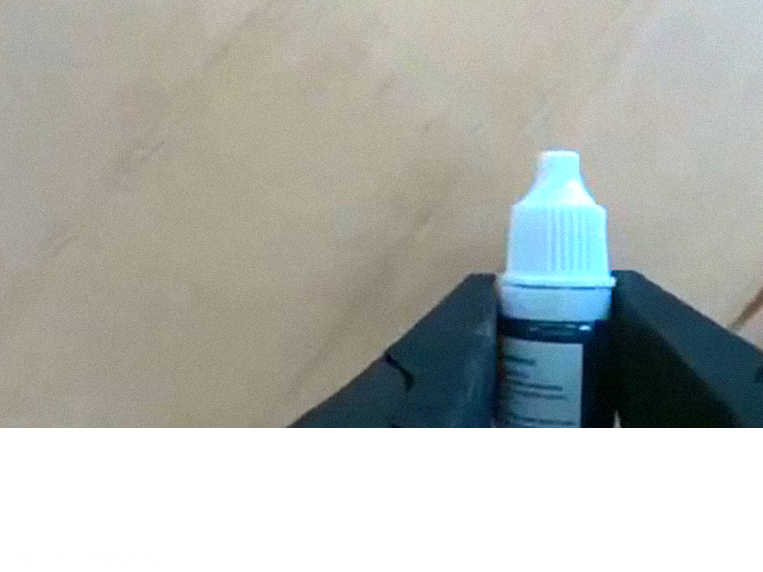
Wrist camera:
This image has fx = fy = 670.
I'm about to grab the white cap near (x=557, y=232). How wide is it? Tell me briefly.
I'd say 15 mm.
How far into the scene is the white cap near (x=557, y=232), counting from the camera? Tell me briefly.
Around 99 mm.
